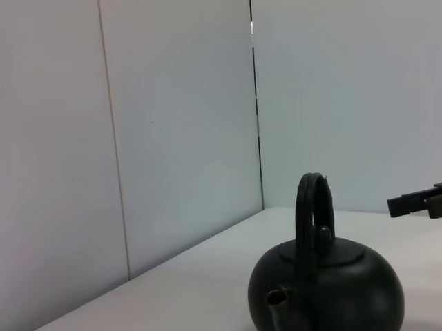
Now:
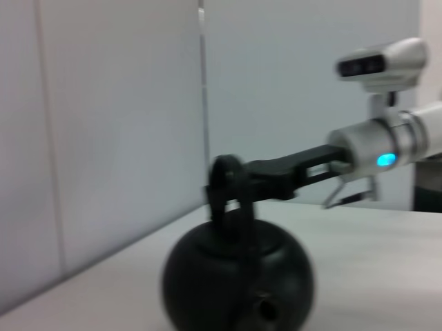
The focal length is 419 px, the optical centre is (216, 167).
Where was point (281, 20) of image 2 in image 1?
[332, 25]
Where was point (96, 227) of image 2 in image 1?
[157, 231]
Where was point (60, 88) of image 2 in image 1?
[124, 101]
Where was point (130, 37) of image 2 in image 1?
[185, 51]
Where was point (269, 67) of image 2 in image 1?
[321, 73]
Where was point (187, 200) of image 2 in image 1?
[242, 206]
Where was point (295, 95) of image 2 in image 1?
[348, 99]
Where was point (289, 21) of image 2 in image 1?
[340, 26]
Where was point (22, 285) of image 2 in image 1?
[93, 283]
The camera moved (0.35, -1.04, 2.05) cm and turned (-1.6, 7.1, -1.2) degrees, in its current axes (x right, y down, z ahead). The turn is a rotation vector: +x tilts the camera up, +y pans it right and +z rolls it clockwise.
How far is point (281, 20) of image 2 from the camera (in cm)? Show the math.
In image 1: (332, 25)
Lens distortion: small
Without the rotation = (332, 25) rotated by (1.6, -7.1, 1.2) degrees = (282, 18)
Disparity in y = 18 - 20 = -2 px, too small to triangulate
Estimated depth ~ 80.0 cm
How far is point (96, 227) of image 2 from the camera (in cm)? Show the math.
In image 1: (157, 231)
Lens distortion: small
Without the rotation = (157, 231) rotated by (1.6, -7.1, 1.2) degrees = (102, 219)
Disparity in y = 219 - 227 = -8 px, too small to triangulate
Estimated depth ~ 62.5 cm
